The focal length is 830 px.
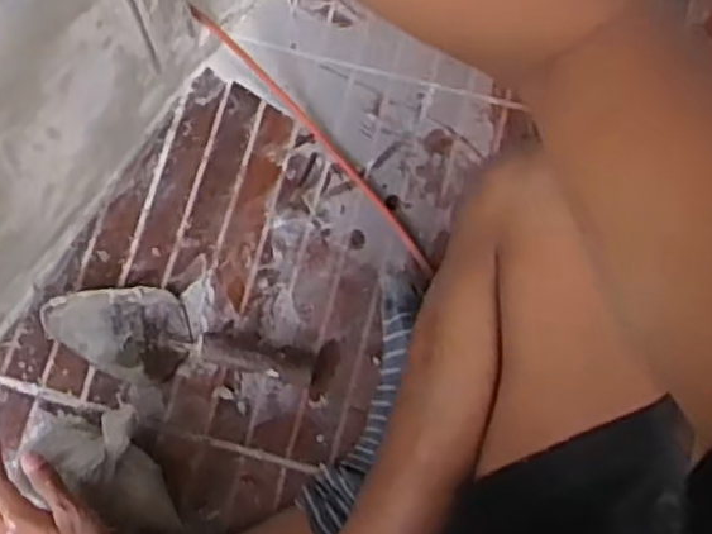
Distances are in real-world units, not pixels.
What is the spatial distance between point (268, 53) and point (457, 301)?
1.301 ft

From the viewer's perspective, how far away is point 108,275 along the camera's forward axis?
0.814 metres

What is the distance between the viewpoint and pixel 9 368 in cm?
79.2

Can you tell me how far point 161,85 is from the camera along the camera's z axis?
842 millimetres

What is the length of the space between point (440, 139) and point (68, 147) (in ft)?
1.205

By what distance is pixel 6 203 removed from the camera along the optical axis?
2.237 ft

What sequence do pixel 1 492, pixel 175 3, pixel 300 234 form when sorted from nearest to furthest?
1. pixel 1 492
2. pixel 175 3
3. pixel 300 234

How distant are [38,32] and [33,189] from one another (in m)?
0.162

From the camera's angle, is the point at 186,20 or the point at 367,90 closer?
the point at 186,20

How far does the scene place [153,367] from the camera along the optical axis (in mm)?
789

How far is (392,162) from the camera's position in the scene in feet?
2.812

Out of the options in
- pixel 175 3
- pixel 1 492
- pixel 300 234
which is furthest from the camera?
pixel 300 234

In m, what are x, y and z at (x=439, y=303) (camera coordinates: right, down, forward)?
(0.065, 0.028, 0.654)

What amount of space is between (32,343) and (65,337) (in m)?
0.048

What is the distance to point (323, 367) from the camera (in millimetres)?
806

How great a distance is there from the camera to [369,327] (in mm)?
808

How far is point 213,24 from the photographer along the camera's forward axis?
33.01 inches

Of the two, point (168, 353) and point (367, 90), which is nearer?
point (168, 353)

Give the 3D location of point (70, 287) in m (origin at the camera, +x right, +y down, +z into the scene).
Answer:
(-0.283, 0.021, 0.811)

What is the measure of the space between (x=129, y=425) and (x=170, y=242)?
7.91 inches

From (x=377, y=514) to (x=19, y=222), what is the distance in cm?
39.6

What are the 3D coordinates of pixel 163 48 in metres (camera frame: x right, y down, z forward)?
(-0.182, -0.206, 0.781)
